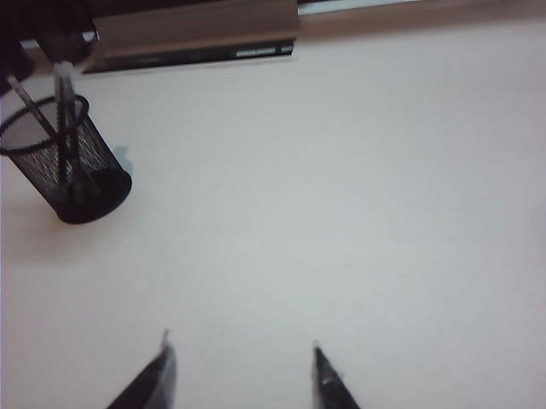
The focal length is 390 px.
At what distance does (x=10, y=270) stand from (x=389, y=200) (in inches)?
14.25

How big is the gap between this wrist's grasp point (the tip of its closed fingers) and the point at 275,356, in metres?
0.184

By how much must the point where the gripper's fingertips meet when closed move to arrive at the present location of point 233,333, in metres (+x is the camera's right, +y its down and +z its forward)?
(-0.024, 0.058, 0.189)

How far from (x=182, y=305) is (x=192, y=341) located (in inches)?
1.30

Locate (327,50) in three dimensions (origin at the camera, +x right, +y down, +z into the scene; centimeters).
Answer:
(7.1, -22.1, 56.2)

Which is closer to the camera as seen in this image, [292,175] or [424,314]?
[424,314]

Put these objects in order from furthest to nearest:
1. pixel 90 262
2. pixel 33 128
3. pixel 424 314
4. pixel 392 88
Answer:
pixel 392 88, pixel 33 128, pixel 90 262, pixel 424 314

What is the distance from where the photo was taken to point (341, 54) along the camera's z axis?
54.4 centimetres

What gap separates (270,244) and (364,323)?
0.344ft

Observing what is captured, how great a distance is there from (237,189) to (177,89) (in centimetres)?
25.2

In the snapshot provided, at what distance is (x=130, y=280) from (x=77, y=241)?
0.089 metres

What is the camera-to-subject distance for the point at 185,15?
64.8cm

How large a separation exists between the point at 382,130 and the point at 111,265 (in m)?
0.300

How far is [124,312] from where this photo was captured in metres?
0.315

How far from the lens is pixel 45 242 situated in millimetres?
390

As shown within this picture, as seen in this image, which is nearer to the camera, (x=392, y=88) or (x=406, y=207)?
(x=406, y=207)

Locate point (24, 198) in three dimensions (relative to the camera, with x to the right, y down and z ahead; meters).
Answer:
(-0.293, -0.006, 0.450)

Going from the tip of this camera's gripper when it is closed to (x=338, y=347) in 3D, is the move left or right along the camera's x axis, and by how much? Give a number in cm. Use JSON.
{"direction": "right", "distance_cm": 5.0}

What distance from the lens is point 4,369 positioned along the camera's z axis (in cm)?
29.8

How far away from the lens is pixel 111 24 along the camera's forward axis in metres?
0.684

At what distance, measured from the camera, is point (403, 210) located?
33.4 centimetres

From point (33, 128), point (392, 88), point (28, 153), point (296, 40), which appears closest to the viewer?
point (28, 153)

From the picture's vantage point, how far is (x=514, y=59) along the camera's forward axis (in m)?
0.458

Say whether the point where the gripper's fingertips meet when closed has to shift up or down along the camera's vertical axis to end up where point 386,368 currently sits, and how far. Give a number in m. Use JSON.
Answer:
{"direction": "down", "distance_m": 0.068}

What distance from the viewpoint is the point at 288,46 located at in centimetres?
59.5

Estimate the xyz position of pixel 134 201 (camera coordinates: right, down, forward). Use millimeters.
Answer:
(-151, -2, 409)

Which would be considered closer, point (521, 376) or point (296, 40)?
point (521, 376)
